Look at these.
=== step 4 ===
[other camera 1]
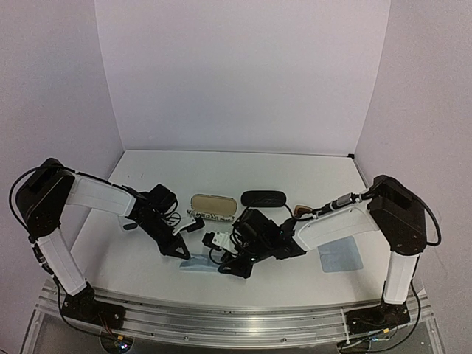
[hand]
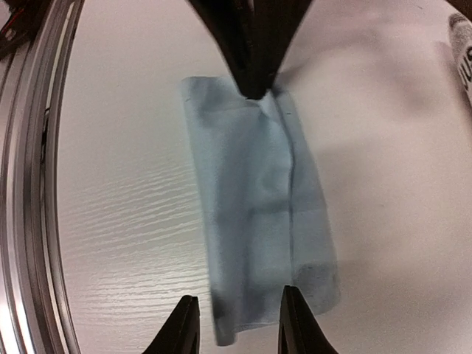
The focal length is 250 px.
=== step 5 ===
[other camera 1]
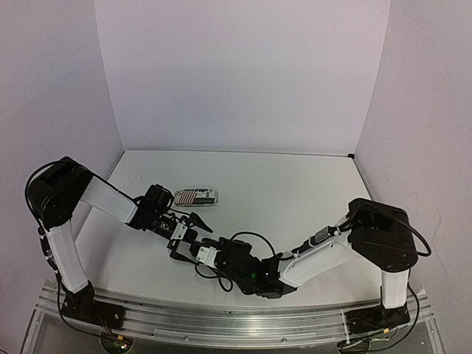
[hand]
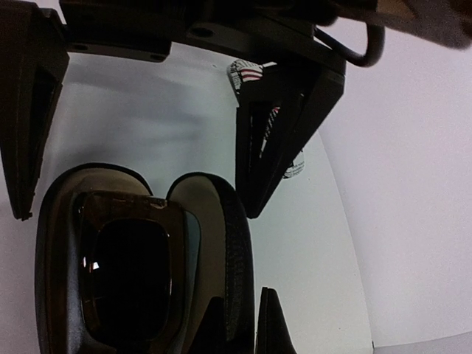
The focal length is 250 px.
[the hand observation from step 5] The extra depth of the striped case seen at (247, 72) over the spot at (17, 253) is 19.3 cm.
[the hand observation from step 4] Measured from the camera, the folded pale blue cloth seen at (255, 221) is 12.6 cm away.
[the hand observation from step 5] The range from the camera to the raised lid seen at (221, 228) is 7.8 cm.
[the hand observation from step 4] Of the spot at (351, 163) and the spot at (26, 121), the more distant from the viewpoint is the spot at (26, 121).
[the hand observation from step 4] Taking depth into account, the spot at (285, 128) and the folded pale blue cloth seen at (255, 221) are 5.4 cm apart.
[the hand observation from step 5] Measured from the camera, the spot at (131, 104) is 16.7 cm away.
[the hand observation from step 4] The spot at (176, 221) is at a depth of 13.0 cm.
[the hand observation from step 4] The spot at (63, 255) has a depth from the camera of 13.0 cm.
